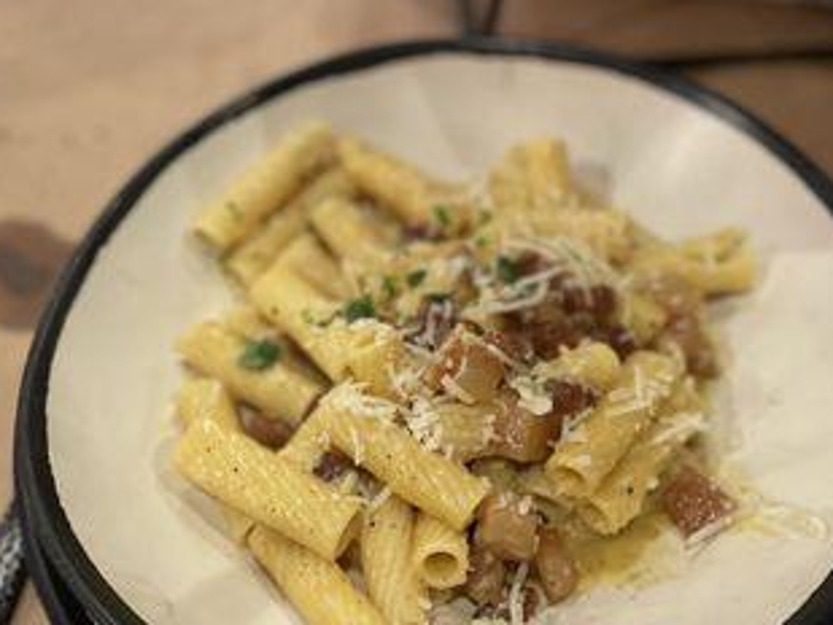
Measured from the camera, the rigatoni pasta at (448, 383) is 21 in away.
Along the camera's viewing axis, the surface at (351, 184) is 24 in out.
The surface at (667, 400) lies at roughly 21 in from the camera.
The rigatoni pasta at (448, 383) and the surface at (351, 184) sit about 5 in from each other.
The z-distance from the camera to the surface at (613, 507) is 20 in.
